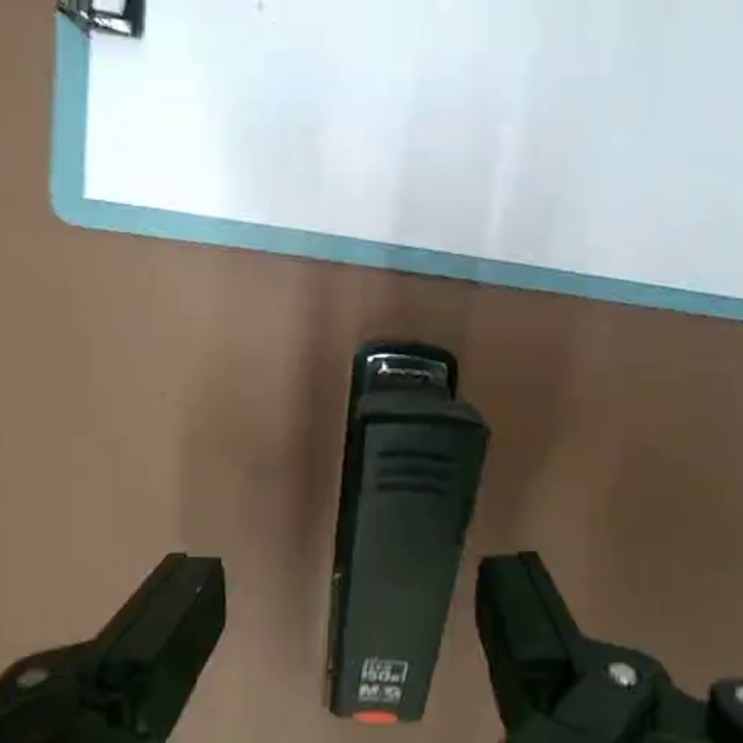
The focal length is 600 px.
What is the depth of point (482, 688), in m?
0.250
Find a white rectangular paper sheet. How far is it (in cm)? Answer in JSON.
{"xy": [511, 124], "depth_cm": 21.0}
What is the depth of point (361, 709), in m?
0.189
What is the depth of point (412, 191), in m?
0.213
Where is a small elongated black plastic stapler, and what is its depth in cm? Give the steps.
Position in the image: (403, 536)
Edge pixels: (336, 525), (465, 538)
Size in pixels = √((465 - 336)² + (538 - 525)²) = 130 px
Real size ≈ 3.4 cm
Depth = focal length · real size / size in pixels = 600 · 3.4 / 130 = 15.7 cm
